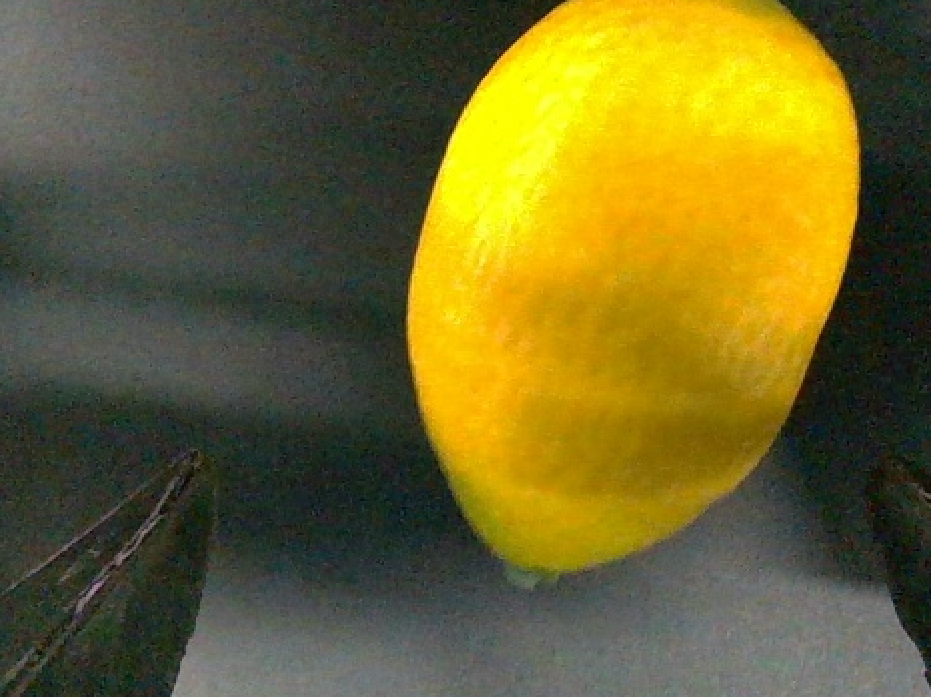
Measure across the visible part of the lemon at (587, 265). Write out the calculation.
True span ≈ 5.0 cm
Endpoints: (424, 218), (821, 332)
Span in pixels = √((821 - 424)² + (332 - 218)²) = 413 px
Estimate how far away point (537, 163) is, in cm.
8.9
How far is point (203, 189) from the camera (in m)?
0.160
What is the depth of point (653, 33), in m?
0.090
